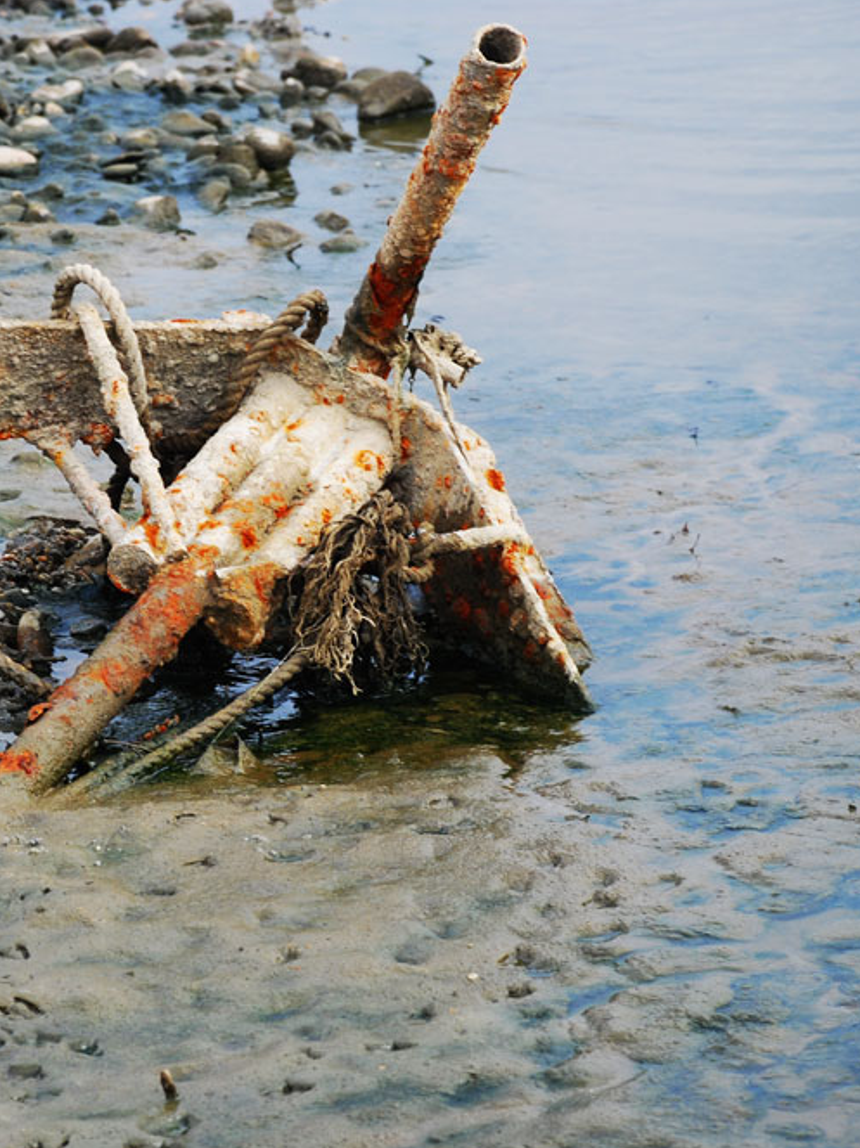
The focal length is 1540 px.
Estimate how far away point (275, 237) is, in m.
10.930
